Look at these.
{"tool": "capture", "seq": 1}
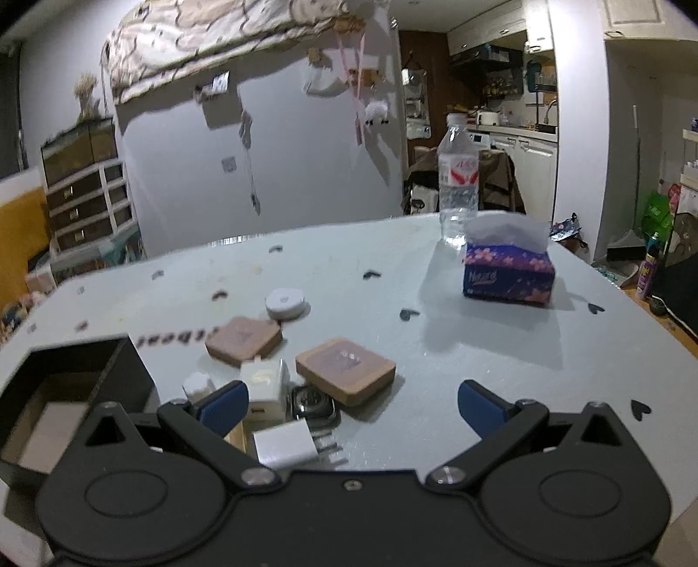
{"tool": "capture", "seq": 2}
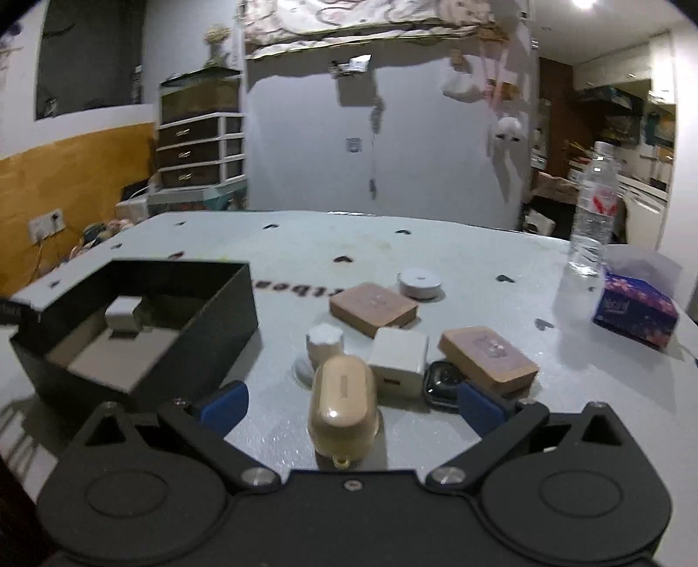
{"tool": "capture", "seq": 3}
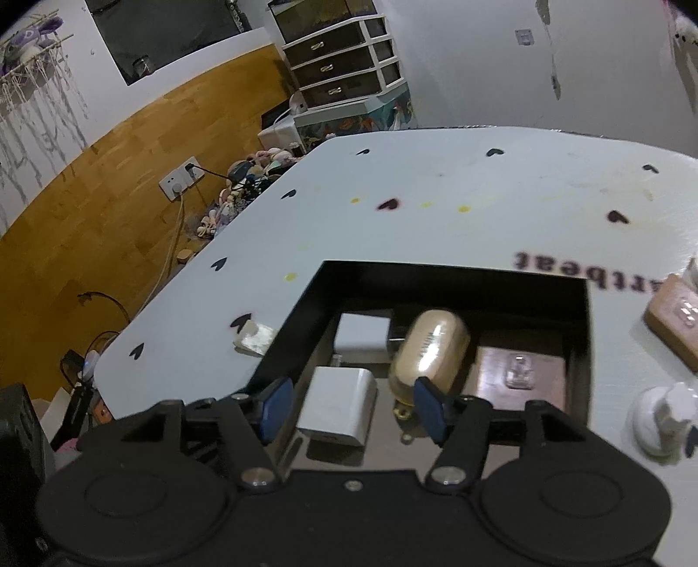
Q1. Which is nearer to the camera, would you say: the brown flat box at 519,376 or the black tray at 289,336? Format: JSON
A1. {"answer": "brown flat box"}

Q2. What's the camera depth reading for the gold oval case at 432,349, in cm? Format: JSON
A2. {"answer_cm": 19.9}

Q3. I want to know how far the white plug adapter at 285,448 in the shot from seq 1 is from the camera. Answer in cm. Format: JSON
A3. {"answer_cm": 20.3}

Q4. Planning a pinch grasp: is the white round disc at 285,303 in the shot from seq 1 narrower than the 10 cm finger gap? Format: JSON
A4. {"answer": true}

